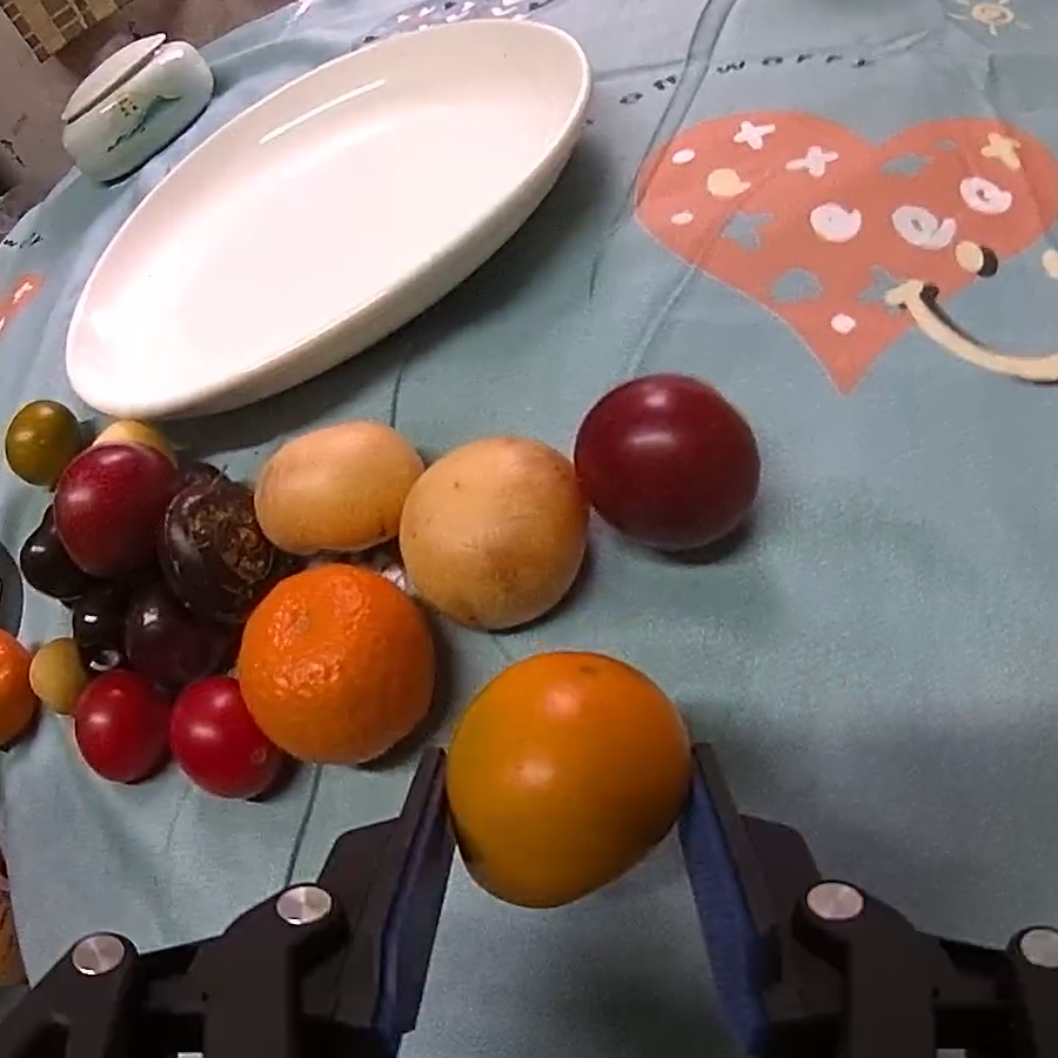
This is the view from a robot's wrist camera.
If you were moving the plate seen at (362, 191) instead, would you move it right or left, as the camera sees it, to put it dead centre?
right
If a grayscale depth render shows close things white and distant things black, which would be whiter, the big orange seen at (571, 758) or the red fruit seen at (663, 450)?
the big orange
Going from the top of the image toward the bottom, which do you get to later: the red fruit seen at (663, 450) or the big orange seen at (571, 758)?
the big orange
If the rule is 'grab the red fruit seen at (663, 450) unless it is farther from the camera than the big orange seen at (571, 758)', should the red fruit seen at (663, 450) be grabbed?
no
